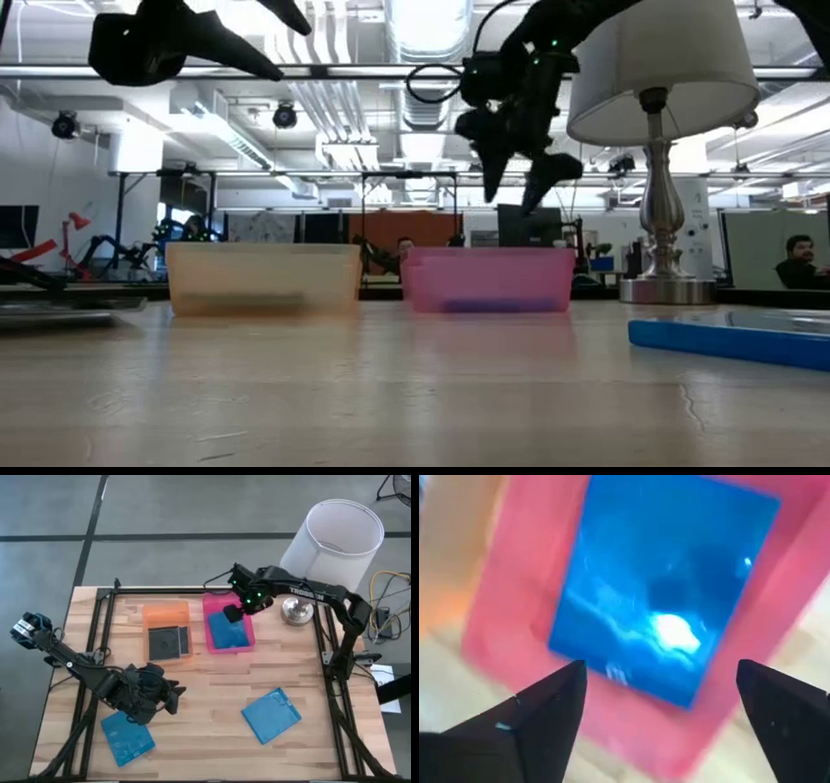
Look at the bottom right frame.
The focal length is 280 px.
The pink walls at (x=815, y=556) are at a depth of 186mm.
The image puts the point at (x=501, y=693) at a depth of 293mm.
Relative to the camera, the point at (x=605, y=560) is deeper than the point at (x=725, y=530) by 28mm.
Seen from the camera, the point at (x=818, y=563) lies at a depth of 186mm.
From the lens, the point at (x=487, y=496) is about 242mm away.
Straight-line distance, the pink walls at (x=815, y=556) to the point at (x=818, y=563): 5mm.
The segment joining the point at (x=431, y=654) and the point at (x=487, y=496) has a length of 178mm.
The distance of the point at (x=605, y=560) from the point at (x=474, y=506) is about 126mm.
